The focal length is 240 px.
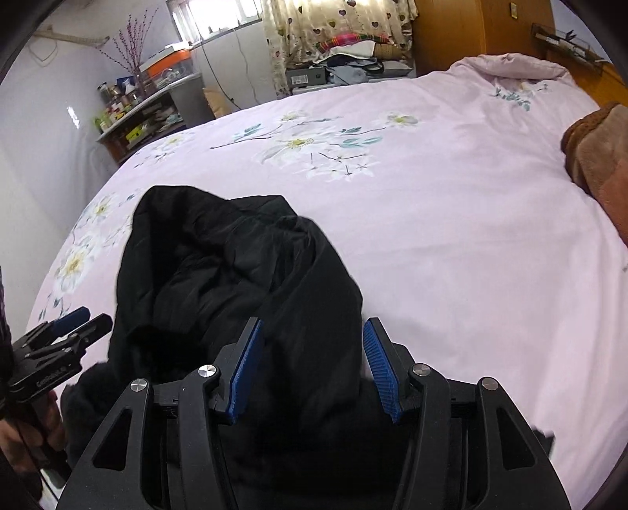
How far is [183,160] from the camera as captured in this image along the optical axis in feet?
1.76

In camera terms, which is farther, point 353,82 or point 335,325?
point 353,82

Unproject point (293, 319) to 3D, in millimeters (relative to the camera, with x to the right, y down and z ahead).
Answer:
(-11, 33, 142)

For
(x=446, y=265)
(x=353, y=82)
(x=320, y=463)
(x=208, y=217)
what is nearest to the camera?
(x=320, y=463)

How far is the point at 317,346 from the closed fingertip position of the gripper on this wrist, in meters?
0.01

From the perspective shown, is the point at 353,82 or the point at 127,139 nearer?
the point at 353,82

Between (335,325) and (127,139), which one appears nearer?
(335,325)

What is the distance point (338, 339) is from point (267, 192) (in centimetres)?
27.4

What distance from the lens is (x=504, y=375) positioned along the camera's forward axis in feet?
0.46

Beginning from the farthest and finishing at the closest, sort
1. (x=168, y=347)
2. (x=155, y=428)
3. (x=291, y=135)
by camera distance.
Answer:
(x=291, y=135), (x=168, y=347), (x=155, y=428)

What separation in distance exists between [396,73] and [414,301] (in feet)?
4.23

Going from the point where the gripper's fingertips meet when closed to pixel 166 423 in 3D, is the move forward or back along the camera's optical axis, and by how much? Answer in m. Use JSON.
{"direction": "back", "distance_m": 0.069}

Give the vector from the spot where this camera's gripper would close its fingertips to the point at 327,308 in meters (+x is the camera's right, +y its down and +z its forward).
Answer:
(0.008, -0.009, 0.015)

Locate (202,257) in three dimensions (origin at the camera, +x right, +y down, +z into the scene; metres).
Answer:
(-0.123, -0.007, 0.251)

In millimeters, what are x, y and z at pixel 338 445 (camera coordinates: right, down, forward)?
(17, 118, 123)

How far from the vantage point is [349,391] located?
132 mm

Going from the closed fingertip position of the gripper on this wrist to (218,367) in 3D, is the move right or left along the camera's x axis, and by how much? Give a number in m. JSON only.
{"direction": "left", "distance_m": 0.034}

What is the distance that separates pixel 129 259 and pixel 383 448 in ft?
0.97

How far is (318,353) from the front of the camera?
137mm

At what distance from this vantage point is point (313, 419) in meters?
0.13

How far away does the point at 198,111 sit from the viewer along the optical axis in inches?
46.42

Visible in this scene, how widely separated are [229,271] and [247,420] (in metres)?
0.14

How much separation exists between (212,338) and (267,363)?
0.06 m

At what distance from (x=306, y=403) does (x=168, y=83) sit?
71.24 inches

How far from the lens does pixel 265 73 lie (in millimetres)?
1220

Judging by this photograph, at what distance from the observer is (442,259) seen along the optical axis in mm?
215

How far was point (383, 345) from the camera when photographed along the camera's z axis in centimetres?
9.1
